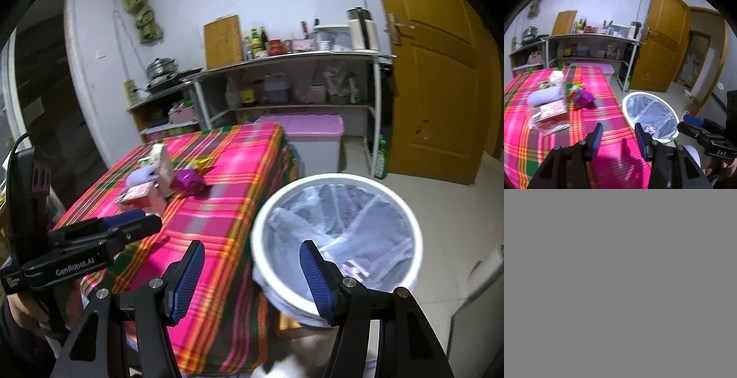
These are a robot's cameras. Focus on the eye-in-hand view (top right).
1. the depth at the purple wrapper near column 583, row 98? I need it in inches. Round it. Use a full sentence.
The depth of the purple wrapper near column 583, row 98 is 7 in.
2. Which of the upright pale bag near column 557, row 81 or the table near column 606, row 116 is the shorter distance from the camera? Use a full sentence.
From the camera's viewpoint, the closer of the upright pale bag near column 557, row 81 and the table near column 606, row 116 is the upright pale bag.
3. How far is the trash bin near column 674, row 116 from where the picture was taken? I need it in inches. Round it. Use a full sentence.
The distance from the camera to the trash bin near column 674, row 116 is 13 in.
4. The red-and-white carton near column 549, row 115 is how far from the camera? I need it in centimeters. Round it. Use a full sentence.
Looking through the camera, the red-and-white carton near column 549, row 115 is about 12 cm away.
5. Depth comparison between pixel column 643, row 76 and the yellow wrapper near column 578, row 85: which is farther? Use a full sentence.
Seen from the camera, of pixel column 643, row 76 and the yellow wrapper near column 578, row 85 the further one is pixel column 643, row 76.
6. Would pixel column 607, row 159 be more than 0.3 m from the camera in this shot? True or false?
False
